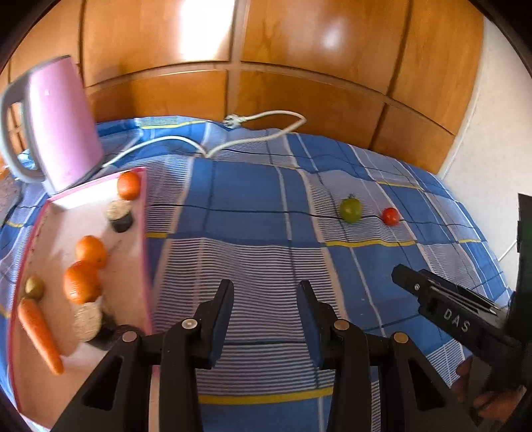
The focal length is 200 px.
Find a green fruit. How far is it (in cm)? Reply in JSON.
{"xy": [349, 206], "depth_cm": 25.0}
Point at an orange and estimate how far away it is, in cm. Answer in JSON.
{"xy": [91, 251], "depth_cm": 14.1}
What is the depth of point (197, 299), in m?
0.16
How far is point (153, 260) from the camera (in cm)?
17.9
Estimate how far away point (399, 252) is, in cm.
23.6
